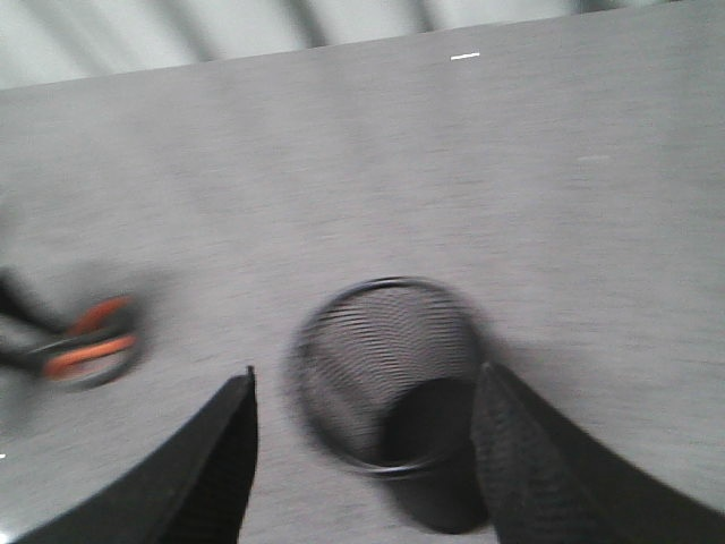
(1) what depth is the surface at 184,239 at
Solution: 0.490 m
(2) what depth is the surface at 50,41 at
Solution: 0.767 m
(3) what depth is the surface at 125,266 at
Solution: 0.492 m
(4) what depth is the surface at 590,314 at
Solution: 0.323 m
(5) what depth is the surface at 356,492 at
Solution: 0.297 m
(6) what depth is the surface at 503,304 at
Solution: 0.346 m
